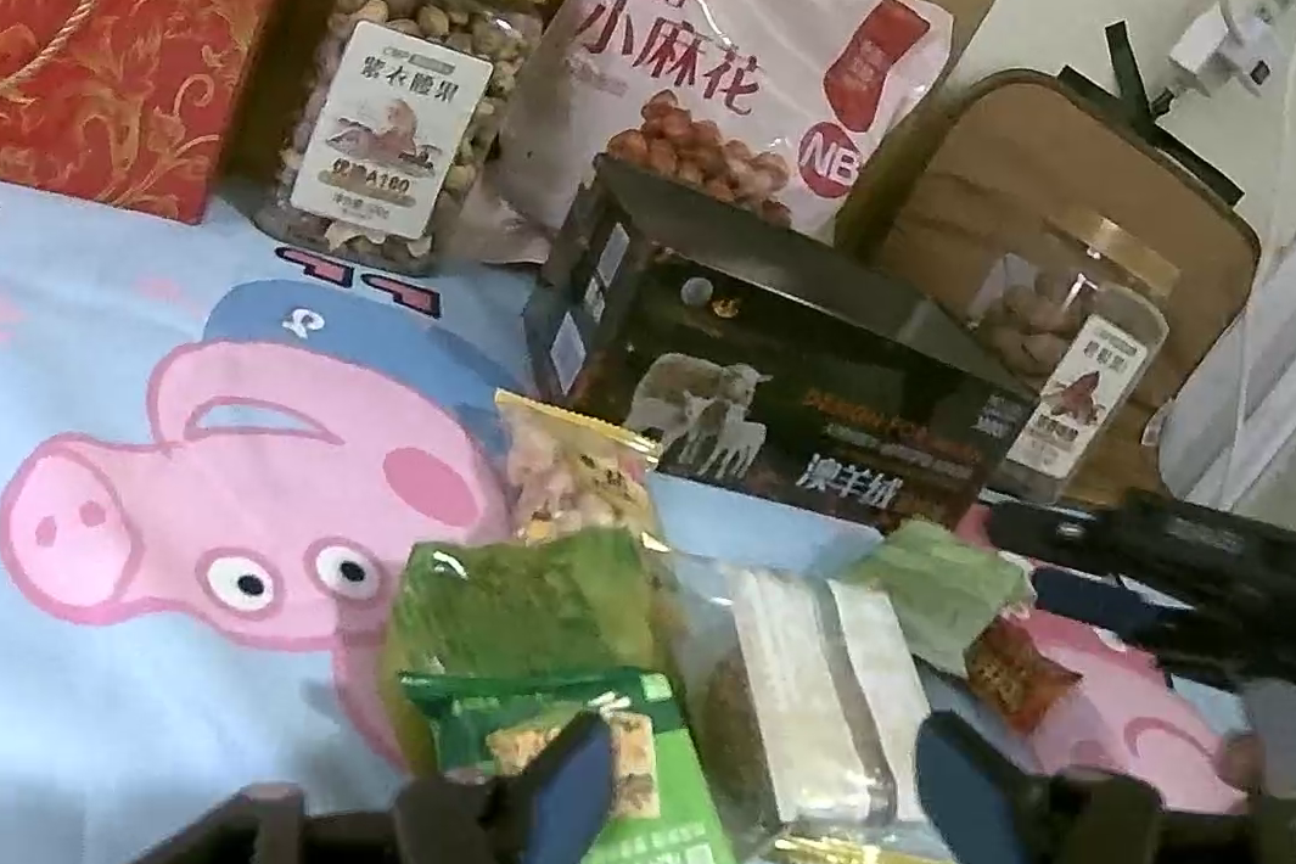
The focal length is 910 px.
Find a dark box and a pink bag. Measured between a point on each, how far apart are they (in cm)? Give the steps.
Dark box: at (766, 385), depth ~ 33.9 cm
Pink bag: at (731, 60), depth ~ 41.3 cm
Difference across the image ~ 18.1 cm
Depth difference = 41.3 - 33.9 = 7.4 cm
Distance = sqrt(difference across the image**2 + depth difference**2) = sqrt(18.1**2 + 7.4**2) = 19.6 cm
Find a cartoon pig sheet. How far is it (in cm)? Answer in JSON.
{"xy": [23, 658], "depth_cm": 14.3}
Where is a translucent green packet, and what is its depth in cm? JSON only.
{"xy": [522, 602], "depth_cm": 22.0}
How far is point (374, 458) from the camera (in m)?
0.26
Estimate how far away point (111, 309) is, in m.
0.24
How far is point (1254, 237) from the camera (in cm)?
67.6
